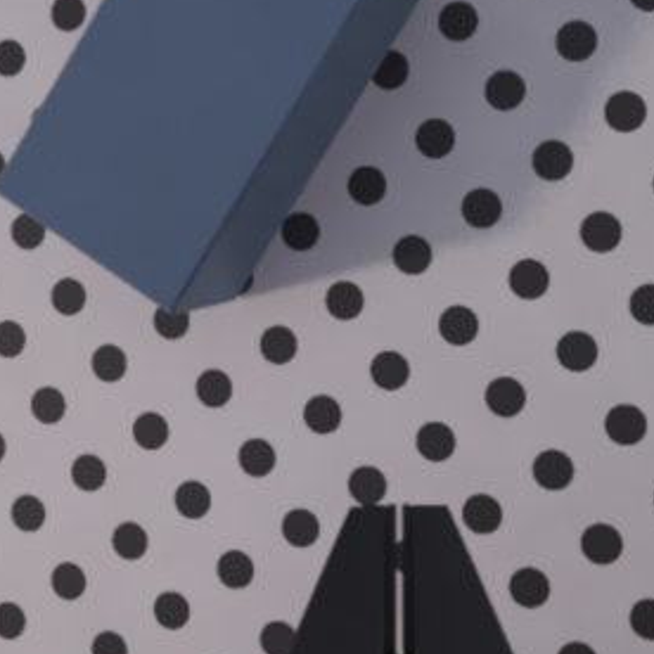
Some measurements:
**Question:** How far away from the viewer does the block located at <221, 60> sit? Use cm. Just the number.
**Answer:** 18.3

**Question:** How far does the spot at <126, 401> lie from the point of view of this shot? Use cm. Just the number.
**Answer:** 23.3

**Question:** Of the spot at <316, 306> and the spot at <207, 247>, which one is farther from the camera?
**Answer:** spot at <316, 306>

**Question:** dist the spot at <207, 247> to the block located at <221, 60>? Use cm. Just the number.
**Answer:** 3.4

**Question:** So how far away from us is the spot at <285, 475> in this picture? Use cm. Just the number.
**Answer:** 22.5

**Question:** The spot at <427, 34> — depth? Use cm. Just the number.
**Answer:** 20.7

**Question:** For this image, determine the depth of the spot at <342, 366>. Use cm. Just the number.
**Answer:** 21.9

